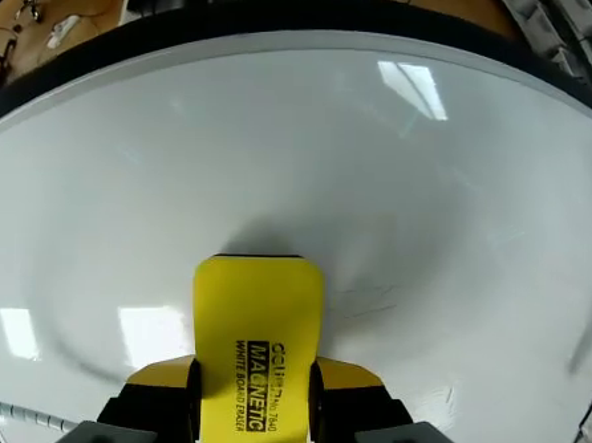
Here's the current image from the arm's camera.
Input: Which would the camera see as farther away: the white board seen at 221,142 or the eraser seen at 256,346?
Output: the white board
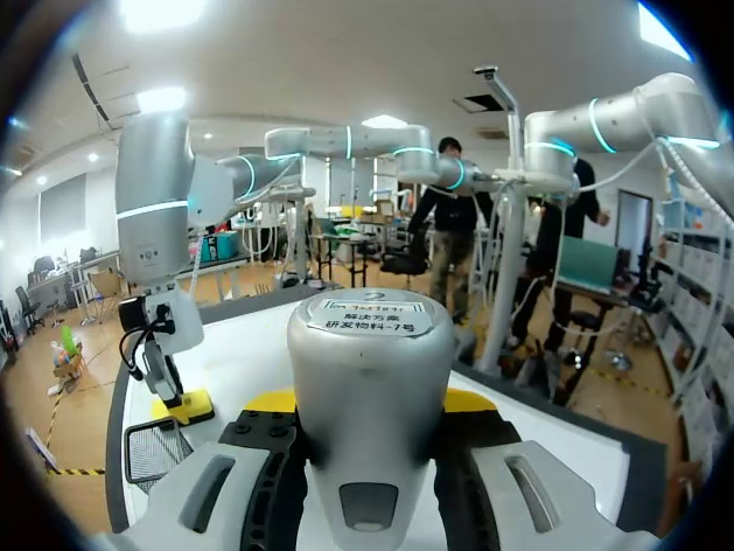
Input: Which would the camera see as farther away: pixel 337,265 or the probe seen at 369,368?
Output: pixel 337,265
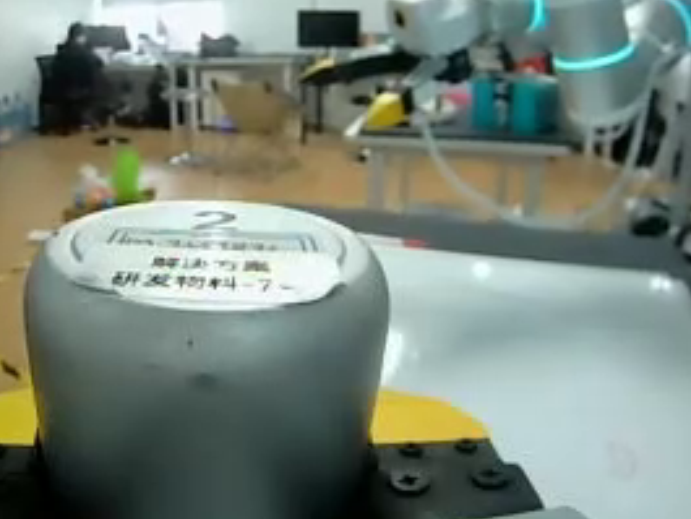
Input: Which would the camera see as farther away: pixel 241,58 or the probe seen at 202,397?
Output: pixel 241,58
